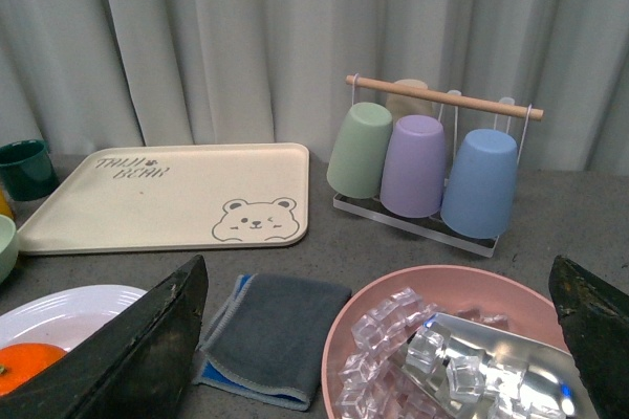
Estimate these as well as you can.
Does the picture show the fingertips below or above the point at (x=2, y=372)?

above

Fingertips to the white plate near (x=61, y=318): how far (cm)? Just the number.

43.3

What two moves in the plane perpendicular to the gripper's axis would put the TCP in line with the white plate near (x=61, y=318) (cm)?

left: 28.0, then down: 26.0

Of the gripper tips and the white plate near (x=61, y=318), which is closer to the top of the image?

the gripper tips

